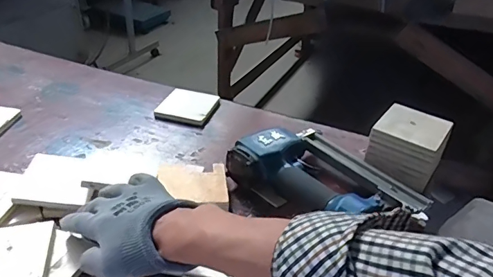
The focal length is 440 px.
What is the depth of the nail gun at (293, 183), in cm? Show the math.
Endpoints: (235, 142), (427, 208)
Physical size: about 26.5 cm
Size in the image = sqrt((427 - 235)^2 + (208 - 142)^2) = 203 px
Depth = focal length * physical size / size in the image = 440 * 26.5 / 203 = 57.4 cm
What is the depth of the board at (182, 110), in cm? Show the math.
Endpoints: (160, 102), (214, 112)
Physical size: about 9.6 cm
Size in the image = sqrt((214 - 160)^2 + (112 - 102)^2) = 55 px
Depth = focal length * physical size / size in the image = 440 * 9.6 / 55 = 76.8 cm
